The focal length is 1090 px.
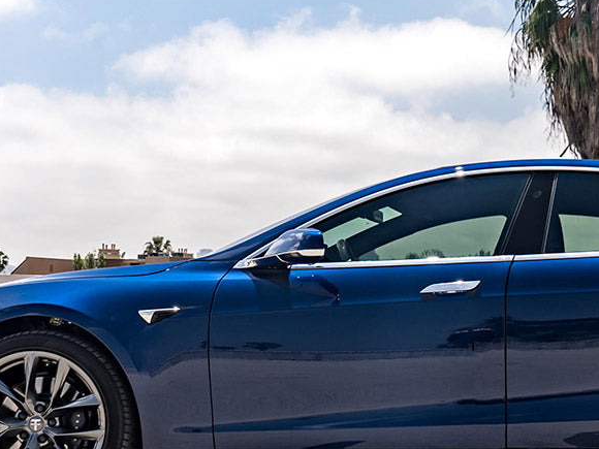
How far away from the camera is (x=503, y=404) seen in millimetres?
4244

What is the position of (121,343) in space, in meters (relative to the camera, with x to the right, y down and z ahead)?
(-0.74, 0.50, 4.64)

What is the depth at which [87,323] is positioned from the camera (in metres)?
4.70

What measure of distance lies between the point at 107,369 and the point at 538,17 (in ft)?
91.8

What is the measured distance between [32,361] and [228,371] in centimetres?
85

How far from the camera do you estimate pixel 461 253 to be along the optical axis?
14.8 ft

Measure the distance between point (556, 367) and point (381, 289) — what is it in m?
0.78

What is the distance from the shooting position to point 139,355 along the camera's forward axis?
462 centimetres

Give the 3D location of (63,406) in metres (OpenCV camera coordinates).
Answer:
(-0.98, 0.76, 4.67)

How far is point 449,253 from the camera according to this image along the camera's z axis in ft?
14.9

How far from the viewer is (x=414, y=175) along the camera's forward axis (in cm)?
476

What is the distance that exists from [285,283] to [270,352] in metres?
0.30

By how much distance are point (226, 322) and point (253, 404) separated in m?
0.36

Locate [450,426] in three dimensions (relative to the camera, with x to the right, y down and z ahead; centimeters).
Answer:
(60, 81, 429)

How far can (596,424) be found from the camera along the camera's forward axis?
4.18 meters

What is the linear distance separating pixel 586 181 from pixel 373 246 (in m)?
0.96

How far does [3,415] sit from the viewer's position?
15.7ft

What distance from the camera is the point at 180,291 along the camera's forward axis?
4.66 metres
